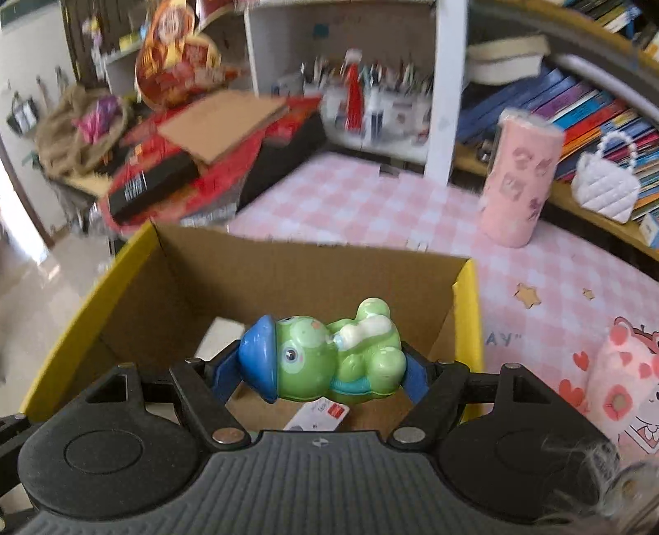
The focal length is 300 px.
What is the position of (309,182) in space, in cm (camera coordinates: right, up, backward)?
(-1.4, 14.5, -47.6)

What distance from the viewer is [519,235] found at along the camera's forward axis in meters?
0.333

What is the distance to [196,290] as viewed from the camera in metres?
0.267

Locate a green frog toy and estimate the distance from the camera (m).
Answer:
(330,353), 0.115 m

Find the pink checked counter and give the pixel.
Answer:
(370,202)

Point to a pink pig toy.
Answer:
(622,370)

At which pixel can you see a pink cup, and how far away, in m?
(521, 176), 0.283 m

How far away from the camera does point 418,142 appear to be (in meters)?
0.568

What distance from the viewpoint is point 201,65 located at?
1.722 ft

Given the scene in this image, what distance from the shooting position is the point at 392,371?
0.362ft

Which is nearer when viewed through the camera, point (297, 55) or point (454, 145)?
point (454, 145)

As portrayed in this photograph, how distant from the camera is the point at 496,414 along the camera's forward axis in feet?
0.190

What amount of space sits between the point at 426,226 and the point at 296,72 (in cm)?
55.3

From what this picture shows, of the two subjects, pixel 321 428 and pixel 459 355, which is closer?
pixel 459 355

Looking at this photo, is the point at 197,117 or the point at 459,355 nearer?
the point at 459,355

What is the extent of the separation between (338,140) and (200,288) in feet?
1.507

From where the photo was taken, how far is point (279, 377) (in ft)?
0.364

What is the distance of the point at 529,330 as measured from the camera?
0.865 feet

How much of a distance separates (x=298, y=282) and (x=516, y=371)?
0.168 m

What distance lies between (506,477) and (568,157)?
1.773 feet

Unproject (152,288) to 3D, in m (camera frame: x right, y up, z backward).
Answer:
(-0.138, -0.012, -0.230)
